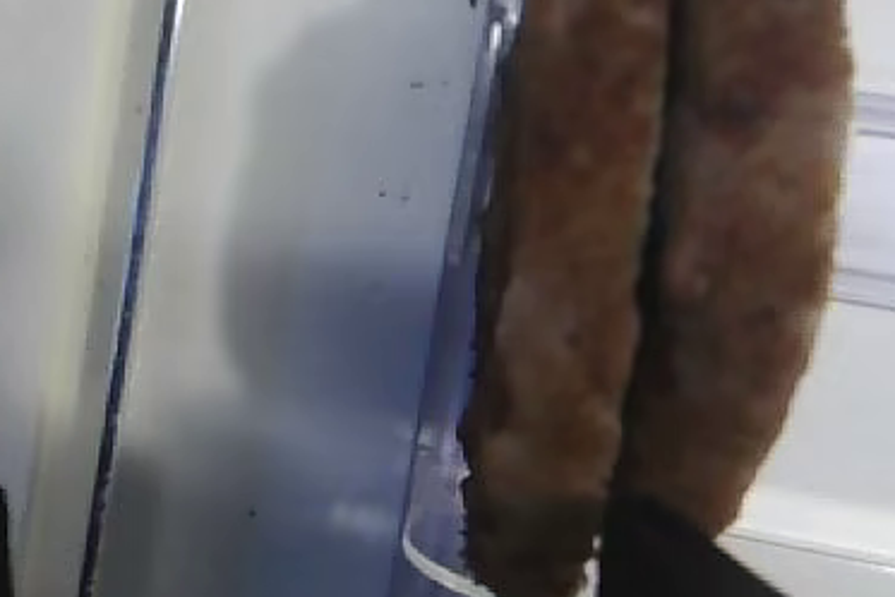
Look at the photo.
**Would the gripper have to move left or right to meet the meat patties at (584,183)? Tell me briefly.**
Horizontally, the meat patties at (584,183) is offset from the gripper to the right.

